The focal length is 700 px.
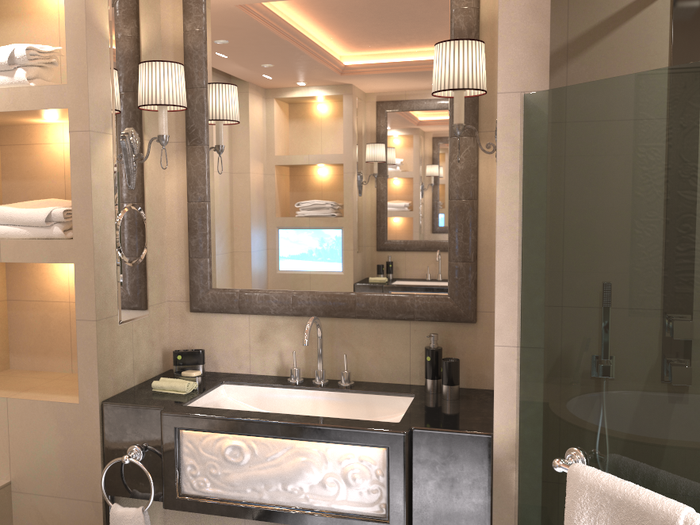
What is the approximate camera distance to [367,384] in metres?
2.63

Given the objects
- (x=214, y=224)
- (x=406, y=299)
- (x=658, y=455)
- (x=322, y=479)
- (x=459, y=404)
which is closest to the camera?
(x=322, y=479)

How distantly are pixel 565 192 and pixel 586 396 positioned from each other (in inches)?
45.0

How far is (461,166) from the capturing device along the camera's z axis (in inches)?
97.5

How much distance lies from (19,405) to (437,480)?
4.90 feet

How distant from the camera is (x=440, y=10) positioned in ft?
8.11

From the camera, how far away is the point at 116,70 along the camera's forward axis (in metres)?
2.45

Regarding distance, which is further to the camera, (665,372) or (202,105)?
(665,372)

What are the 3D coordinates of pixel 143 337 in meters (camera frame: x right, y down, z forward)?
(-0.79, 0.29, 2.67)

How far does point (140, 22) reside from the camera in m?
2.61

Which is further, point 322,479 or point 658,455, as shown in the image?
point 658,455

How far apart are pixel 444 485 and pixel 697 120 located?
2916mm

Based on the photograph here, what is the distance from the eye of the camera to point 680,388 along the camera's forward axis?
3.71m

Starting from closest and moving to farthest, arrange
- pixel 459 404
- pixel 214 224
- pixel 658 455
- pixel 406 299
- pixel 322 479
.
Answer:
pixel 322 479
pixel 459 404
pixel 406 299
pixel 214 224
pixel 658 455

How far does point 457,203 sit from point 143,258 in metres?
1.19

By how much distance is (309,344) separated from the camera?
8.91 feet

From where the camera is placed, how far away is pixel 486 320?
8.34 feet

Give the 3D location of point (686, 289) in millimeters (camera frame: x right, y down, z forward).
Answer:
(1814, 143, 3845)

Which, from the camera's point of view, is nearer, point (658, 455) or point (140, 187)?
point (140, 187)

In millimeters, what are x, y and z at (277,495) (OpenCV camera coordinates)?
(-230, 740, 2232)

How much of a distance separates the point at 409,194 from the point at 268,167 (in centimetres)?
55

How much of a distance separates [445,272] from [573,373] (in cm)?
157

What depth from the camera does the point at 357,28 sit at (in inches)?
100
